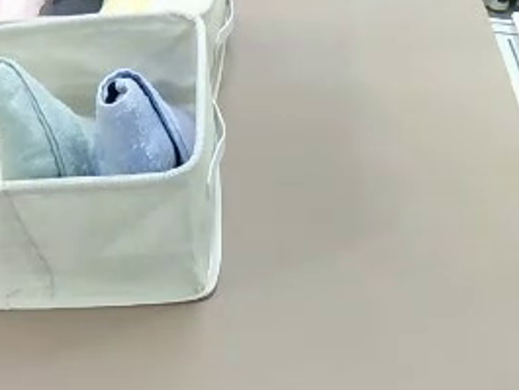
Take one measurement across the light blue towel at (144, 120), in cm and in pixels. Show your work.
Real size ~ 6.5 cm
Opposite edges: (144, 79), (144, 171)
Size in pixels = 171 - 79 = 92 px
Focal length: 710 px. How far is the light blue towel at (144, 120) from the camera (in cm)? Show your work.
Distance = focal length * real size / size in pixels = 710 * 6.5 / 92 = 50.2 cm
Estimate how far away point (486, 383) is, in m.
0.504
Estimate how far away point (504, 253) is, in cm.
57.9
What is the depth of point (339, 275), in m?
0.583
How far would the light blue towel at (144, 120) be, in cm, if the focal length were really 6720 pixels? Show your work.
Distance = focal length * real size / size in pixels = 6720 * 6.5 / 92 = 474.8 cm
